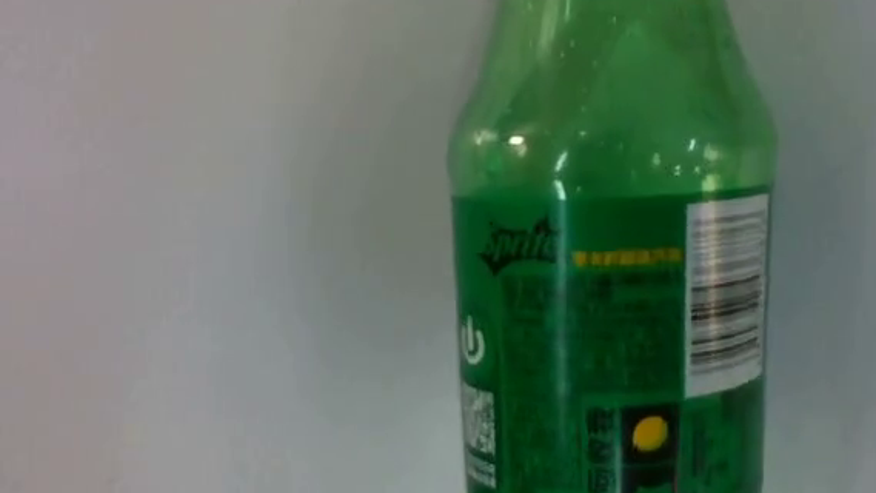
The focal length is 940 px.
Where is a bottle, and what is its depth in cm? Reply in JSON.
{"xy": [613, 148], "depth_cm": 15.5}
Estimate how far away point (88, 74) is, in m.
0.208
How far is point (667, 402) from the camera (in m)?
0.161
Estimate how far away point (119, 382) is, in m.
0.224
